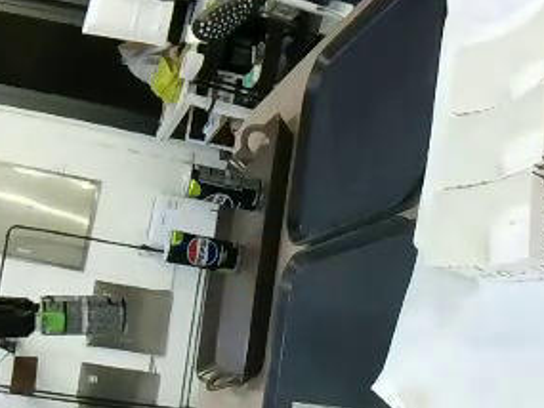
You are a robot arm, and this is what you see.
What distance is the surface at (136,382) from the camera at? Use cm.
About 339.3 centimetres from the camera.

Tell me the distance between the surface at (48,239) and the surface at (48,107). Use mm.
Close to 654 millimetres.

